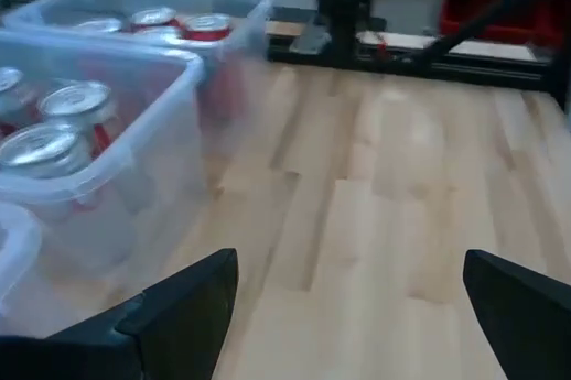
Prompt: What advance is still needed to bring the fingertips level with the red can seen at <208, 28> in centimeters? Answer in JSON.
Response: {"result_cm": 38.3}

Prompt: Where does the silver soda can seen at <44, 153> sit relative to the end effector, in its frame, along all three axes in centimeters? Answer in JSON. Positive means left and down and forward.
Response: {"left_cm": 21.4, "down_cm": 0.0, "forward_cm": 15.9}

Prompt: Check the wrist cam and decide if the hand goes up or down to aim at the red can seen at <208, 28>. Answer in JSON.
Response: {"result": "up"}

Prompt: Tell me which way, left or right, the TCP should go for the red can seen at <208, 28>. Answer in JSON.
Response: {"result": "left"}

